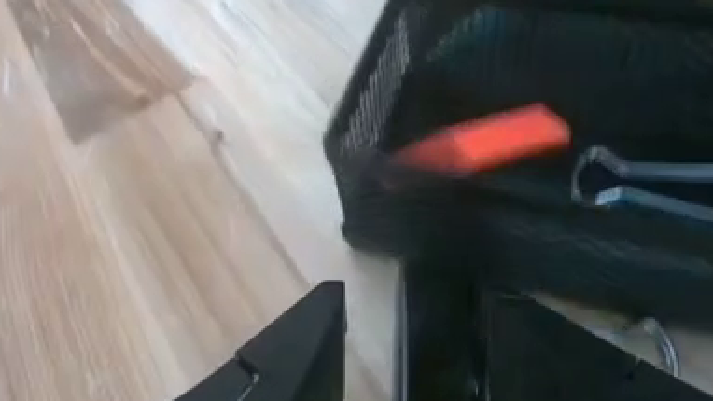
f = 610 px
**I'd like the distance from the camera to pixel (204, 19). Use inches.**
The depth is 7.8 inches.

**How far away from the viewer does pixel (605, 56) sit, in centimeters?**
Somewhere near 13.5 centimeters.

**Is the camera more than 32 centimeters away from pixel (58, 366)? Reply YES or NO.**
NO

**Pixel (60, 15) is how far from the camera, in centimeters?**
I'd say 20.7 centimeters.

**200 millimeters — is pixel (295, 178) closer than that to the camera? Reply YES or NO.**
YES

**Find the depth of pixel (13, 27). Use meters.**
0.207 meters.

